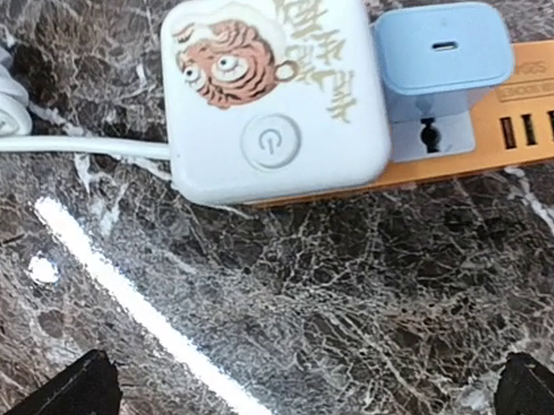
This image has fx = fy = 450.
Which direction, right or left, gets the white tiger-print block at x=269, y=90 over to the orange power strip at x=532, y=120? Right
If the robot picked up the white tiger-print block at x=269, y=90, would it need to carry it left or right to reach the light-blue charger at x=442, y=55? Right
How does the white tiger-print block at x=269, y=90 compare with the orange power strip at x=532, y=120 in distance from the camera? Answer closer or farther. Closer
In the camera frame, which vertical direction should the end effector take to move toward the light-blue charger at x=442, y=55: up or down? Up
